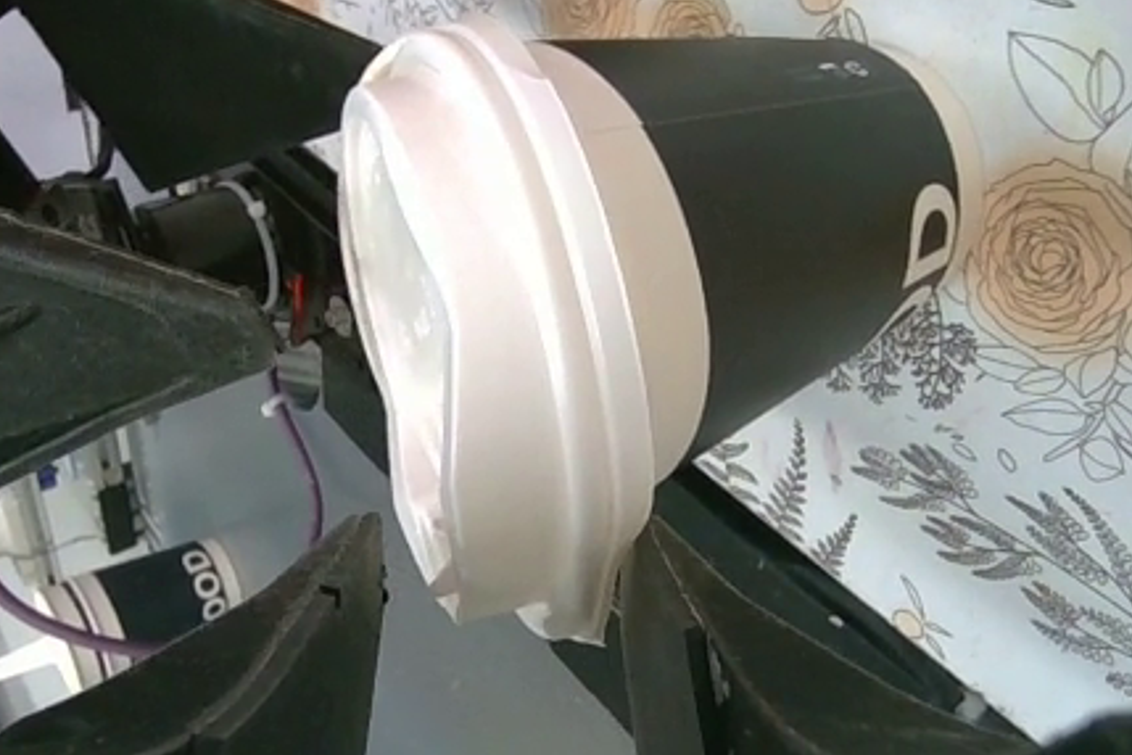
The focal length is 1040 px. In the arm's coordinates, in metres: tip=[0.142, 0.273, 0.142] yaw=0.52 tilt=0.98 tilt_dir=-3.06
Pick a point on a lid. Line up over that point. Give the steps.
Lid: pixel (529, 455)
Going straight down, the gripper lands at: (500, 540)
Error right in the picture ≈ 0.008 m
Error up in the picture ≈ 0.017 m
Picture right, in the arm's axes = (cos(yaw), sin(yaw)) = (cos(0.52), sin(0.52)) = (0.868, 0.497)
Picture up, in the arm's axes = (-sin(yaw), cos(yaw)) = (-0.497, 0.868)
Move = error right * picture right + error up * picture up = 0.008 * (0.868, 0.497) + 0.017 * (-0.497, 0.868) = (-0.002, 0.019) m
Goal = tip + move = (0.142, 0.273) + (-0.002, 0.019) = (0.140, 0.292) m
Distance to move = sqrt((-0.002)^2 + 0.019^2) = 0.019 m
Lined up before the move (within 0.02 m)? 0.019 < 0.02, so yes
